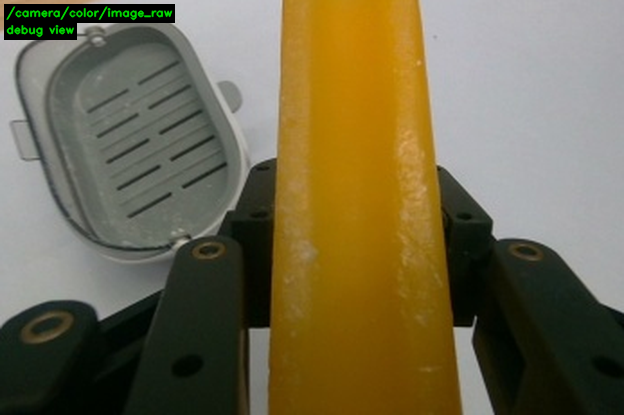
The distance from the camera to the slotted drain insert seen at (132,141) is 199 millimeters.
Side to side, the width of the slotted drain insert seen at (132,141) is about 86 millimeters.
